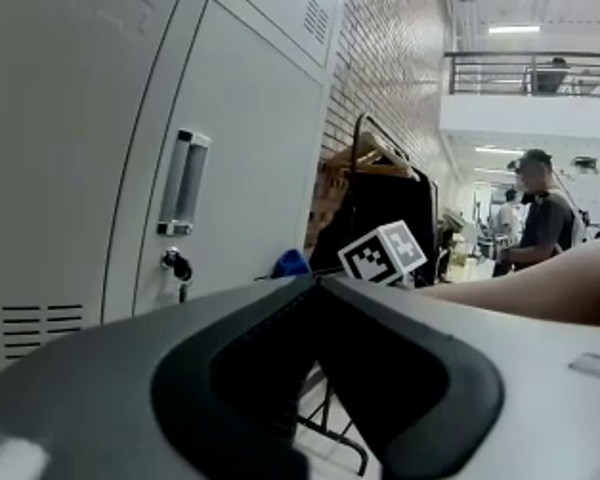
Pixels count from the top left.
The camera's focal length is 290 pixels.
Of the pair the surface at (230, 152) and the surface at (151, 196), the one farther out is the surface at (230, 152).
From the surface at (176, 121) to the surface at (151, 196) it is 7.6 cm.
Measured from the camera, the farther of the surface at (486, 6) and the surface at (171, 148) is the surface at (486, 6).
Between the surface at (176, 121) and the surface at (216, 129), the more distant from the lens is the surface at (216, 129).
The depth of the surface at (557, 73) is 335.4 cm.
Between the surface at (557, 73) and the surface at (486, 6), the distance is 179.8 cm.
